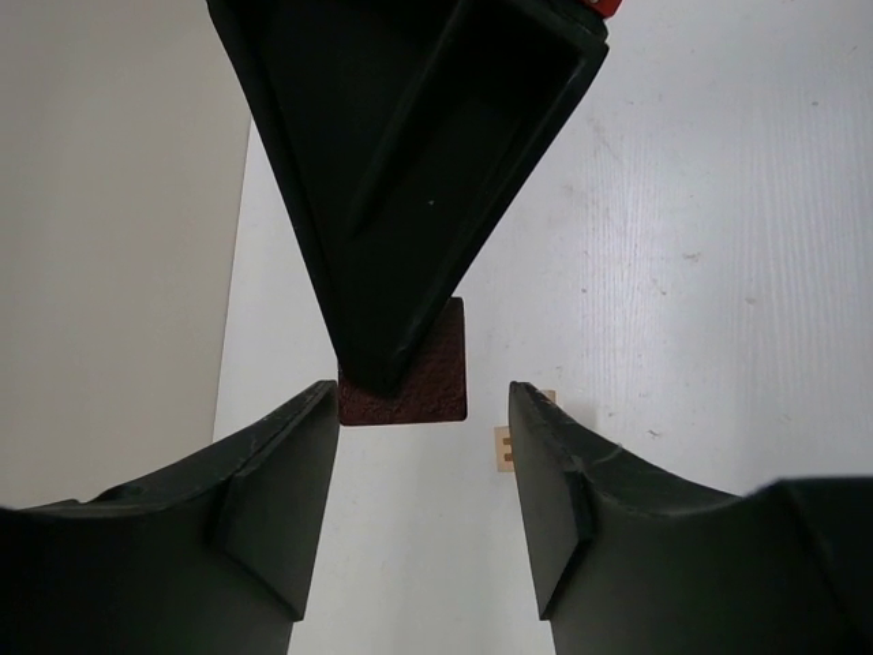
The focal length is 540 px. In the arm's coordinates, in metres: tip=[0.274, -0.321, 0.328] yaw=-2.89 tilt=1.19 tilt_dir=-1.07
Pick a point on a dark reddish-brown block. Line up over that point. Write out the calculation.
Dark reddish-brown block: at (431, 395)
Where the gripper would land: (644, 432)
Error right in the picture ≈ 0.017 m, after correcting for the viewing angle (in raw pixels, the point is left of the landing spot)
Error up in the picture ≈ -0.004 m
Picture right, in the arm's axes = (cos(yaw), sin(yaw)) = (cos(-2.89), sin(-2.89)) = (-0.969, -0.249)
Picture up, in the arm's axes = (-sin(yaw), cos(yaw)) = (0.249, -0.969)
Move = error right · picture right + error up · picture up = 0.017 · (-0.969, -0.249) + (-0.004) · (0.249, -0.969) = (-0.017, 0.000) m
Target = tip + move = (0.274, -0.321) + (-0.017, 0.000) = (0.257, -0.321) m
Distance to move = √((-0.017)² + 0.000²) = 0.017 m
Lined up to begin with (within 0.02 m)? 0.017 < 0.02, so yes
